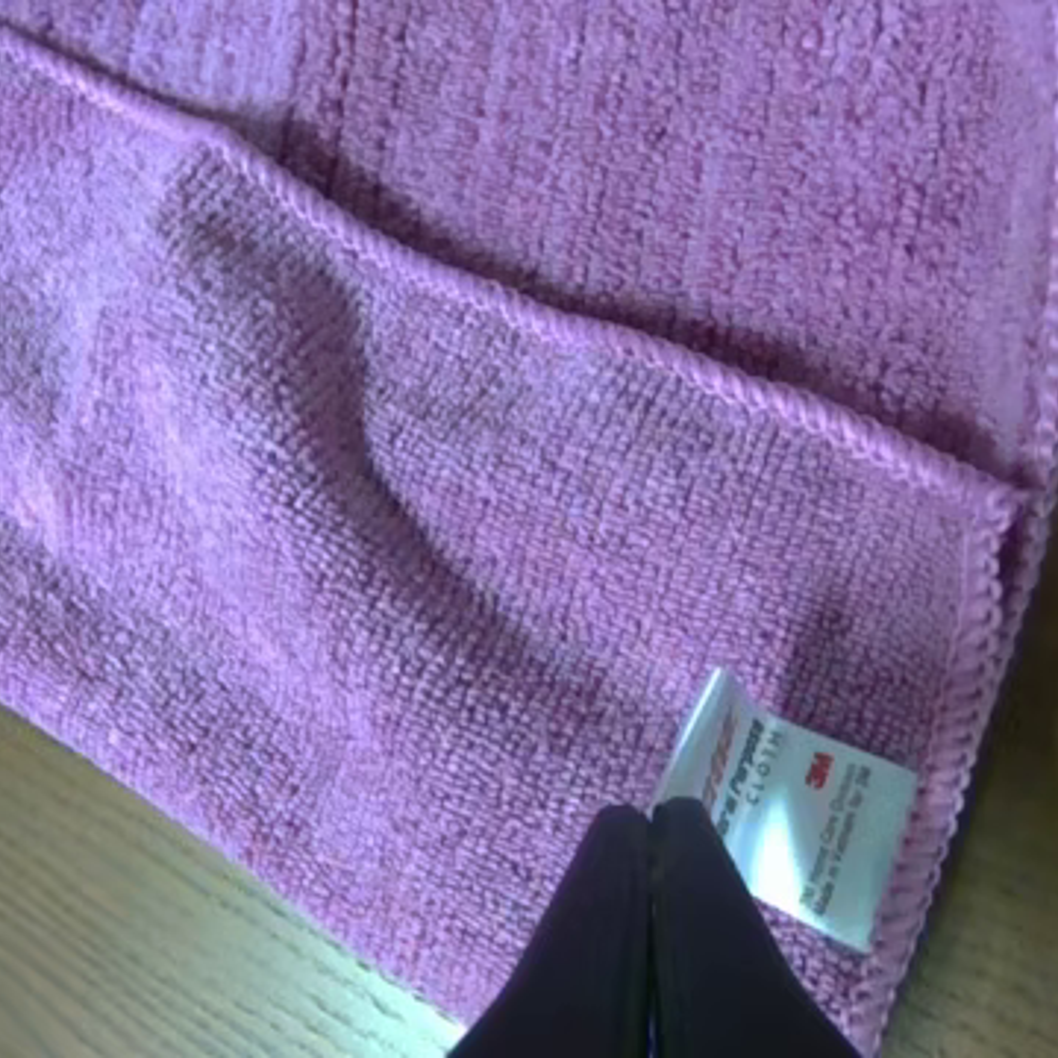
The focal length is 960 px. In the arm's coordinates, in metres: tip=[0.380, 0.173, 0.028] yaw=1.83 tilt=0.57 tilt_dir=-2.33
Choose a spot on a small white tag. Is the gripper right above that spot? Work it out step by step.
Small white tag: pixel (806, 797)
Where the gripper would land: (729, 790)
Gap right in the picture ≈ 0.013 m
Gap up in the picture ≈ 0.004 m
Picture right, in the arm's axes = (cos(yaw), sin(yaw)) = (cos(1.83), sin(1.83)) = (-0.256, 0.967)
Picture up, in the arm's axes = (-sin(yaw), cos(yaw)) = (-0.967, -0.256)
Move = gap right · picture right + gap up · picture up = 0.013 · (-0.256, 0.967) + 0.004 · (-0.967, -0.256) = (-0.007, 0.012) m
New position = tip + move = (0.380, 0.173) + (-0.007, 0.012) = (0.373, 0.185) m
Length of the move = √((-0.007)² + 0.012²) = 0.014 m
Lined up (within 0.02 m)? 0.014 < 0.02, so yes
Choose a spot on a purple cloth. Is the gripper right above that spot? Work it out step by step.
Purple cloth: pixel (374, 377)
Where the gripper would land: (729, 790)
Gap right in the picture ≈ -0.047 m
Gap up in the picture ≈ 0.058 m
Picture right, in the arm's axes = (cos(yaw), sin(yaw)) = (cos(1.83), sin(1.83)) = (-0.256, 0.967)
Picture up, in the arm's axes = (-sin(yaw), cos(yaw)) = (-0.967, -0.256)
Move = gap right · picture right + gap up · picture up = -0.047 · (-0.256, 0.967) + 0.058 · (-0.967, -0.256) = (-0.044, -0.060) m
New position = tip + move = (0.380, 0.173) + (-0.044, -0.060) = (0.336, 0.113) m
Length of the move = √((-0.044)² + (-0.060)²) = 0.074 m
Lined up (within 0.02 m)? 0.074 ≥ 0.02, so no
